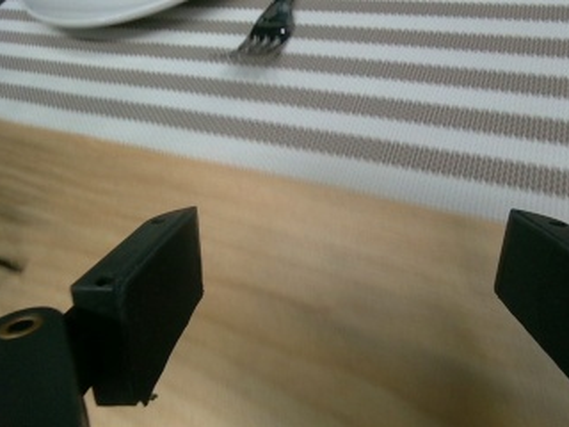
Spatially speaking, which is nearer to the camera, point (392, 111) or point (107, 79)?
point (392, 111)

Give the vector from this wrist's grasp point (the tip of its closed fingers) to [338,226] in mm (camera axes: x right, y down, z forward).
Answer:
(4, -2, 30)

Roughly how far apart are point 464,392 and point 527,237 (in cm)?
5.1

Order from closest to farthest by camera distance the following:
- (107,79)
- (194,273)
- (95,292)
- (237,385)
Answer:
(95,292)
(194,273)
(237,385)
(107,79)

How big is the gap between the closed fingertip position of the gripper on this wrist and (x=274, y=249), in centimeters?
3.9

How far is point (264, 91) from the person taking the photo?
18.7 cm

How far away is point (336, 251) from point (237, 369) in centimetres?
5.1

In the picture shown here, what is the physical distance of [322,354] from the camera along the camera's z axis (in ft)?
0.40

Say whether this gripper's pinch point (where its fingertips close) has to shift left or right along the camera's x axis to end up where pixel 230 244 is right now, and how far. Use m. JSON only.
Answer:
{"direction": "left", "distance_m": 0.037}

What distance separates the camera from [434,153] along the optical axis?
0.478 feet

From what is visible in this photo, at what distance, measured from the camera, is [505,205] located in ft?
0.42

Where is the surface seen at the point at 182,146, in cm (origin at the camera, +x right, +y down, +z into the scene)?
(-4.7, -3.1, 18.3)

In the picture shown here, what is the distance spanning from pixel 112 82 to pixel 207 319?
0.15m

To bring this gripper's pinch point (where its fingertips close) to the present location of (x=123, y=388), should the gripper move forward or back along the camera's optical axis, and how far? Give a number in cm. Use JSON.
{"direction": "back", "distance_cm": 4.2}

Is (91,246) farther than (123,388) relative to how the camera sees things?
Yes

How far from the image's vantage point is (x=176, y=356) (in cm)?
13.4

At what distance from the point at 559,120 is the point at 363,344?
11.1cm

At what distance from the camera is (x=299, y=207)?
0.15 meters

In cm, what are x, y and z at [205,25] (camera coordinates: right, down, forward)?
(-4.6, -11.0, 22.8)

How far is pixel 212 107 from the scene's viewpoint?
0.626ft

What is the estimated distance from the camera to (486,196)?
0.432ft

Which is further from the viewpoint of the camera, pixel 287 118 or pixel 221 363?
pixel 287 118

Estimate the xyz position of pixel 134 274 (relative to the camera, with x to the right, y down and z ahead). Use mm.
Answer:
(-26, 11, 69)

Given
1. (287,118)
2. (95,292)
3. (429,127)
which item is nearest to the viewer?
(95,292)

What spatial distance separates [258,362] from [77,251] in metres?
0.10

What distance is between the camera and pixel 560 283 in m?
0.07

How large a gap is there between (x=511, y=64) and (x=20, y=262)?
0.745 ft
